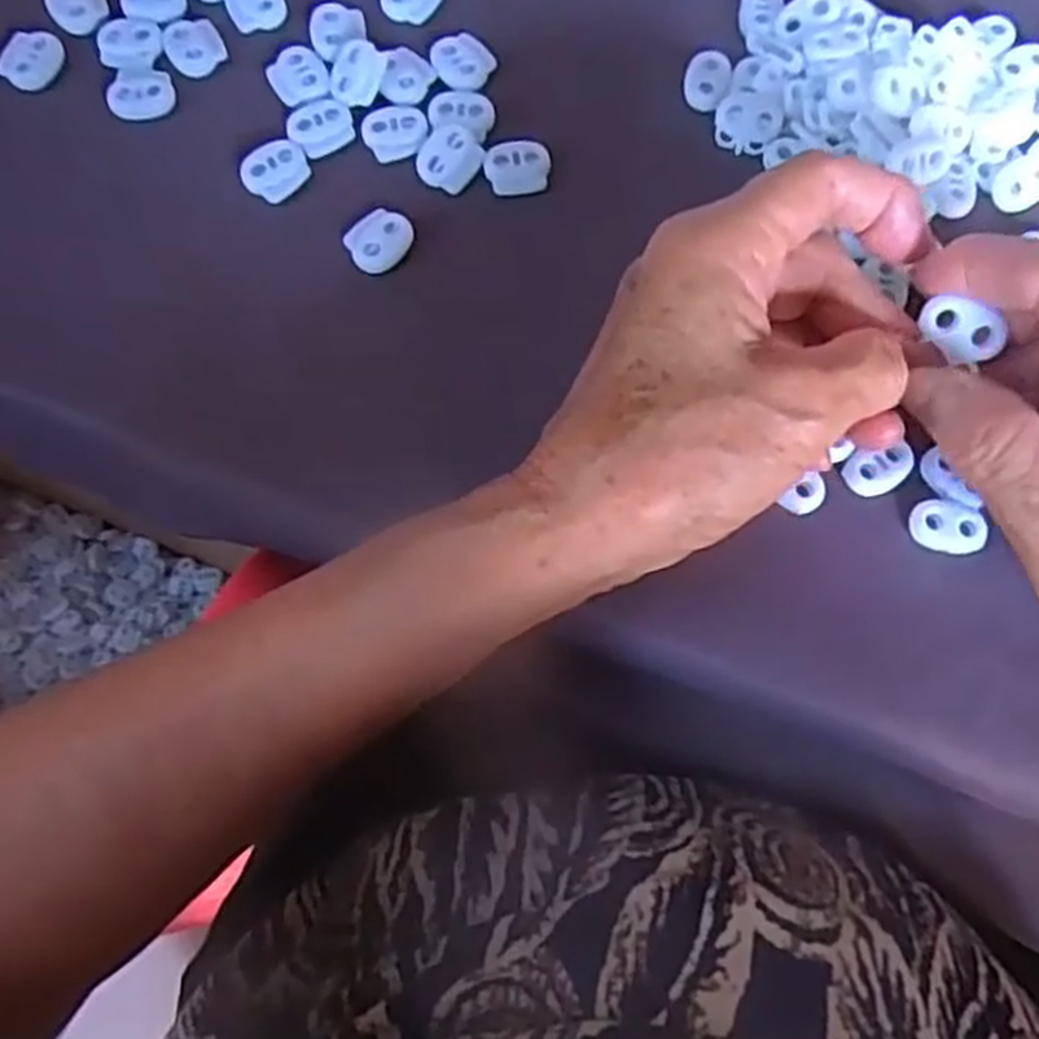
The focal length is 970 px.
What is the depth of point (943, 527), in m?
0.287
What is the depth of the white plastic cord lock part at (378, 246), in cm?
32.1
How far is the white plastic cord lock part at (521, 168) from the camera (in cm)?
32.8
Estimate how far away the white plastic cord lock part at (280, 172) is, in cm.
32.8
